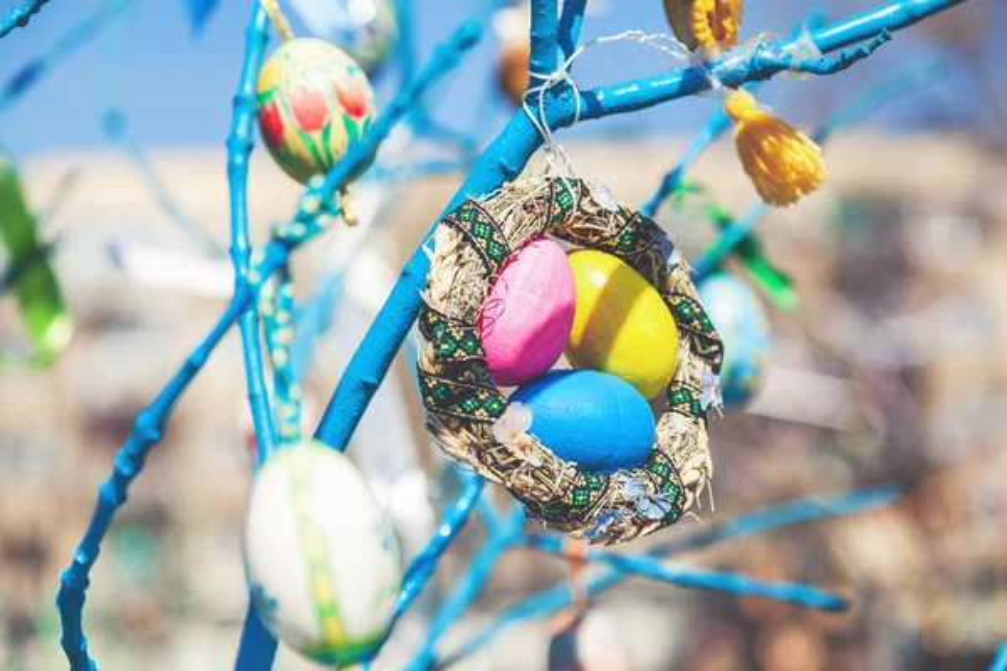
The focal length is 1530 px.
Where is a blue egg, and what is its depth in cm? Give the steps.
Location: (589, 420)
Edge pixels: (519, 388), (652, 445)
Apparent span = sqrt((652 - 519)^2 + (445 - 388)^2) = 145 px
True span: about 5.3 cm
Depth = focal length * true span / apparent span = 1530 * 5.3 / 145 = 55.9 cm
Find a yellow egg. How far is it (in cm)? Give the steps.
Location: (621, 324)
Edge pixels: (579, 250), (658, 393)
Apparent span = sqrt((658 - 579)^2 + (393 - 250)^2) = 163 px
True span: about 6.2 cm
Depth = focal length * true span / apparent span = 1530 * 6.2 / 163 = 58.2 cm
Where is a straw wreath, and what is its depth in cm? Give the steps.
Location: (506, 426)
Edge pixels: (489, 195), (636, 534)
Apparent span = sqrt((636 - 489)^2 + (534 - 195)^2) = 369 px
True span: about 13.2 cm
Depth = focal length * true span / apparent span = 1530 * 13.2 / 369 = 54.7 cm
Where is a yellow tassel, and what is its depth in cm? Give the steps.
Location: (774, 151)
Edge pixels: (729, 93), (806, 193)
Apparent span = sqrt((806 - 729)^2 + (193 - 93)^2) = 126 px
True span: about 4.8 cm
Depth = focal length * true span / apparent span = 1530 * 4.8 / 126 = 58.3 cm
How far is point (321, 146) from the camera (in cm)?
63.8
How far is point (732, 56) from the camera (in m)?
0.555
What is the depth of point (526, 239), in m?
0.553
